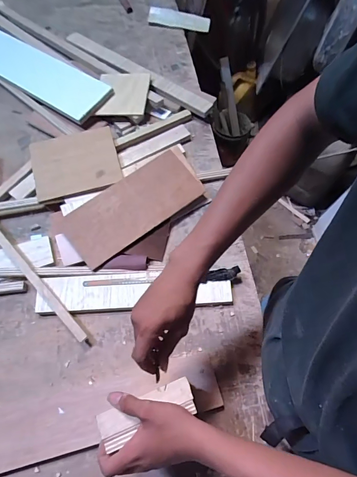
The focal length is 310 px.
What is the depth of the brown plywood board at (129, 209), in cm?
68.6
